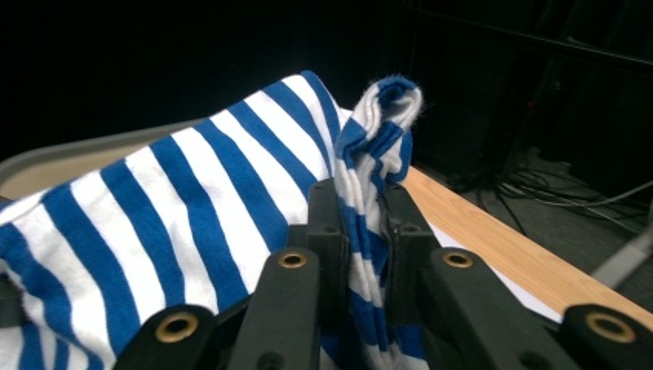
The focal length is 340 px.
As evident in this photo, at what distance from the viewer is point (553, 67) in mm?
1162

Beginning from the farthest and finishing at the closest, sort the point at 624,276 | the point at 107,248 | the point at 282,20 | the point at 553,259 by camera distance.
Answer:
the point at 624,276, the point at 282,20, the point at 553,259, the point at 107,248

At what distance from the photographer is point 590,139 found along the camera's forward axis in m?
1.56

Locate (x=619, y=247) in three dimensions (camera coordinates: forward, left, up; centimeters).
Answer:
(133.0, -117.7, -25.0)

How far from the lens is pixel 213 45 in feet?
3.05

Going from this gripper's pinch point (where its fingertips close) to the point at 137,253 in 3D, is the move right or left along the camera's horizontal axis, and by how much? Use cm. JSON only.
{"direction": "left", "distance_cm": 6.6}

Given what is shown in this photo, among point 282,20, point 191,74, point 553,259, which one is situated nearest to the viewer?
point 553,259

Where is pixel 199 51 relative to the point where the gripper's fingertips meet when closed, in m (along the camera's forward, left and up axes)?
(0.799, 0.355, 0.371)

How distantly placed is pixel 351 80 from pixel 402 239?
1378 mm

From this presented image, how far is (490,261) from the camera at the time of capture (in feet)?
1.17

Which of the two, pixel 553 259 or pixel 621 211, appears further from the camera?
pixel 621 211

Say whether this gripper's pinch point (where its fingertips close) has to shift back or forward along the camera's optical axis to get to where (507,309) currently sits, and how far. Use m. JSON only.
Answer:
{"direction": "back", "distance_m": 0.056}

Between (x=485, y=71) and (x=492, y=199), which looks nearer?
(x=485, y=71)

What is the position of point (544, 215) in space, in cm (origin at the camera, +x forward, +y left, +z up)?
(146.9, -96.5, -13.3)

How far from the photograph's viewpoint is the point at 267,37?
3.380 ft

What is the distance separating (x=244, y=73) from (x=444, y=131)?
2.887 feet

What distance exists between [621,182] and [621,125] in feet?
0.80

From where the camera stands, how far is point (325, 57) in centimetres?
122.0

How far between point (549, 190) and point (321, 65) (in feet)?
4.03

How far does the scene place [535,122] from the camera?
132.9cm

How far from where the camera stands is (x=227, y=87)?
1.02 meters

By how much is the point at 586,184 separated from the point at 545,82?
29.26 inches

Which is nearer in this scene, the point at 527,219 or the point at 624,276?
the point at 624,276

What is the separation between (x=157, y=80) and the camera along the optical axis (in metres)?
0.87

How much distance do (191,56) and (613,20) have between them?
1.45 metres

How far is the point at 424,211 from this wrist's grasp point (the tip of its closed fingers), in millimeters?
331

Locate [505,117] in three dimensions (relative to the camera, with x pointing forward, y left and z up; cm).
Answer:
(133.3, -72.0, 26.8)
